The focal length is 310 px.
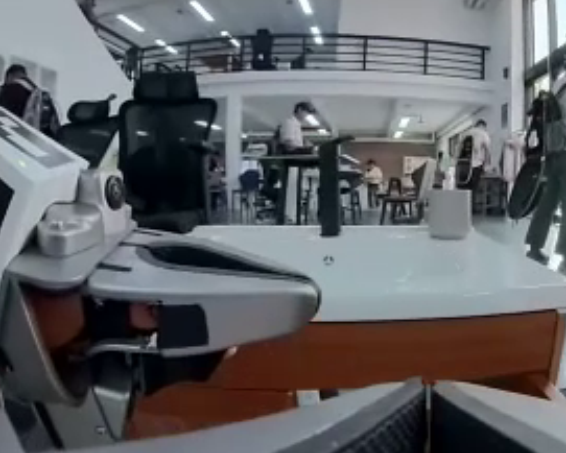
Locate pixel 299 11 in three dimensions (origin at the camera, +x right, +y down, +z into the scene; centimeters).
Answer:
(2.3, -522.0, 709.8)

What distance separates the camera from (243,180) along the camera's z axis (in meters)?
7.262

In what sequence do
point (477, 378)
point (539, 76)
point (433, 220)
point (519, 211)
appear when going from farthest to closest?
point (539, 76) → point (519, 211) → point (433, 220) → point (477, 378)

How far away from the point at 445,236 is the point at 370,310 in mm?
353

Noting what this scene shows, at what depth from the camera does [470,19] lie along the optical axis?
5505 mm

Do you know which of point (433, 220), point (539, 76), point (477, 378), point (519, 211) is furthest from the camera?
point (539, 76)

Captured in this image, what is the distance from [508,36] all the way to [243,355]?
724.6 cm

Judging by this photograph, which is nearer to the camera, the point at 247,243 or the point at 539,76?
the point at 247,243

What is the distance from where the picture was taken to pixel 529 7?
4154mm

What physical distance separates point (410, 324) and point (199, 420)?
0.286 meters

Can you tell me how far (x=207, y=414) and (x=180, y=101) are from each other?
1791mm

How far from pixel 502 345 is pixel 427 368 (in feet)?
0.294

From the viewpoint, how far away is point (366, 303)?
0.310 m

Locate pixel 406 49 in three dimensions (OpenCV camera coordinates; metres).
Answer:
(2.429, -4.015, 6.063)

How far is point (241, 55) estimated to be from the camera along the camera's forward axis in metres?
7.298

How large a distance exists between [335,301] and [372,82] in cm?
704.2

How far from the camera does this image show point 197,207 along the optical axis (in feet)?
5.890

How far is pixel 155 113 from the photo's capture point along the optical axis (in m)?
1.833

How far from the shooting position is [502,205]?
17.043 ft

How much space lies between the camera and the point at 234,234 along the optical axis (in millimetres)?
724

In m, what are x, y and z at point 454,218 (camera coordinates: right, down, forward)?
(0.329, -0.016, 0.552)

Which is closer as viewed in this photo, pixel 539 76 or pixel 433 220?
pixel 433 220
